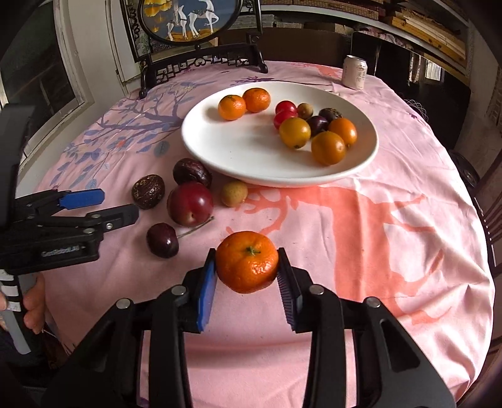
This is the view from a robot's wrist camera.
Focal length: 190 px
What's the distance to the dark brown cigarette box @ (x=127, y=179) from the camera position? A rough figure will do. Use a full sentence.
I don't see any dark brown cigarette box in this image.

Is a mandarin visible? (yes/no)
yes

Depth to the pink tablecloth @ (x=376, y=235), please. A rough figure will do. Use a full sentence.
From the viewpoint of this photo, the pink tablecloth @ (x=376, y=235) is 0.15 m away.

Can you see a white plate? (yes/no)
yes

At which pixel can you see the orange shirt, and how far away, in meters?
I don't see an orange shirt.

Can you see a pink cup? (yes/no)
no

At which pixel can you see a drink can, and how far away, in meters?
(x=354, y=72), 0.34 m

